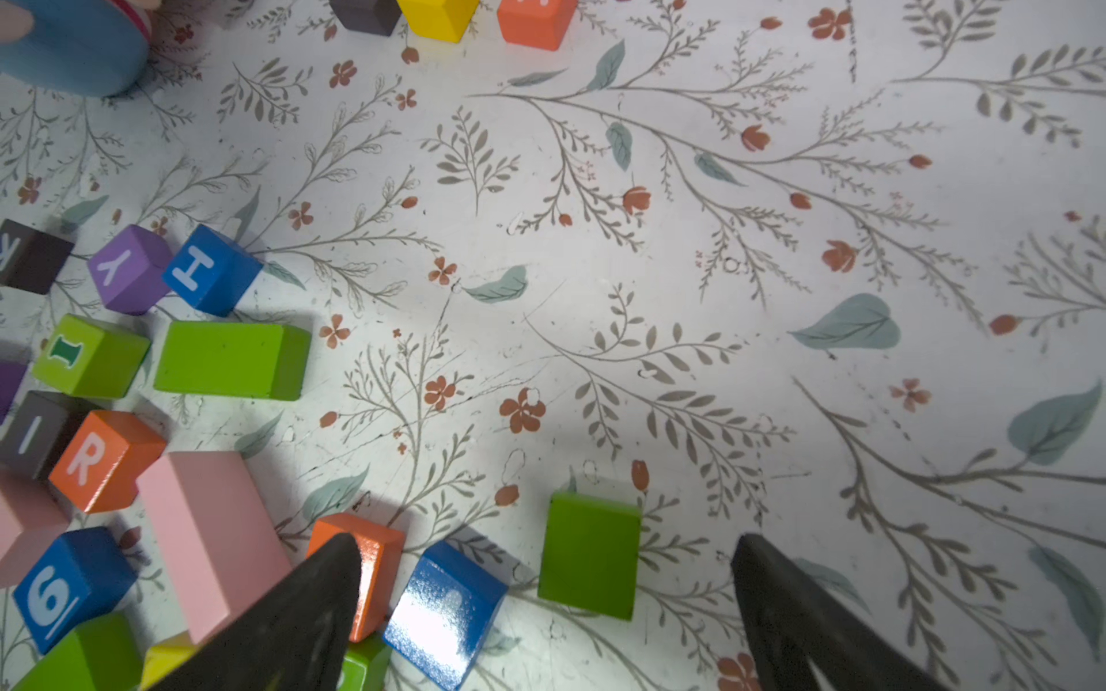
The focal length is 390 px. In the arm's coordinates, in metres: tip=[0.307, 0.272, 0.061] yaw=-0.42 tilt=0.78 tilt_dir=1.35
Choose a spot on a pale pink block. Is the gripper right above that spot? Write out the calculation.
Pale pink block: pixel (224, 557)
Where the gripper would land: (567, 539)
Gap right in the picture: about -0.118 m
Gap up in the picture: about -0.009 m
Picture right, in the arm's axes = (cos(yaw), sin(yaw)) = (cos(-0.42), sin(-0.42)) = (0.913, -0.408)
Picture up, in the arm's axes = (-sin(yaw), cos(yaw)) = (0.408, 0.913)
Move = gap right * picture right + gap up * picture up = -0.118 * (0.913, -0.408) + (-0.009) * (0.408, 0.913) = (-0.111, 0.040) m
Target = tip + move = (0.307, 0.272) + (-0.111, 0.040) = (0.196, 0.312) m
Length of the move = sqrt((-0.111)^2 + 0.040^2) = 0.118 m
Lined up (within 0.02 m)? 0.118 >= 0.02, so no
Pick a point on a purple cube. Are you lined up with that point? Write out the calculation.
Purple cube: pixel (132, 260)
Where the gripper would land: (567, 539)
Gap right in the picture: about -0.208 m
Gap up in the picture: about 0.106 m
Picture right, in the arm's axes = (cos(yaw), sin(yaw)) = (cos(-0.42), sin(-0.42)) = (0.913, -0.408)
Picture up, in the arm's axes = (-sin(yaw), cos(yaw)) = (0.408, 0.913)
Move = gap right * picture right + gap up * picture up = -0.208 * (0.913, -0.408) + 0.106 * (0.408, 0.913) = (-0.147, 0.182) m
Target = tip + move = (0.307, 0.272) + (-0.147, 0.182) = (0.160, 0.454) m
Length of the move = sqrt((-0.147)^2 + 0.182^2) = 0.234 m
Lined up (within 0.02 m)? 0.234 >= 0.02, so no
